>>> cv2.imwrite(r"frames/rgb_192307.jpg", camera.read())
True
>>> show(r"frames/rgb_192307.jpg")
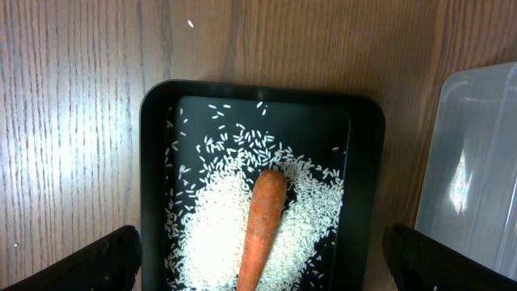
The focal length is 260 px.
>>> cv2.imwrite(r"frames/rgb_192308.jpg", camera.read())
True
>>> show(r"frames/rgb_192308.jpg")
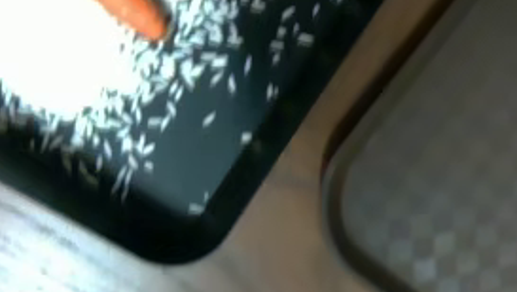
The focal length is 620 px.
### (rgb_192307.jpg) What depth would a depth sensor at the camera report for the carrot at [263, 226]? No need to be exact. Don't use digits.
Twenty-two centimetres.

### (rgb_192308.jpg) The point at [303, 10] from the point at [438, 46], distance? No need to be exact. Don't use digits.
Seven centimetres.

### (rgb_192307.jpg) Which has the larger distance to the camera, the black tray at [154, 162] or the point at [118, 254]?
The black tray at [154, 162].

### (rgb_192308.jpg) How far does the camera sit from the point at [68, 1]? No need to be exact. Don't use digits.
Twenty-nine centimetres.

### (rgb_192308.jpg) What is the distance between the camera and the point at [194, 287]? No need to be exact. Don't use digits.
Thirty-one centimetres.

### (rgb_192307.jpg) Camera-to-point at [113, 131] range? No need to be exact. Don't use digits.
Twenty-two centimetres.

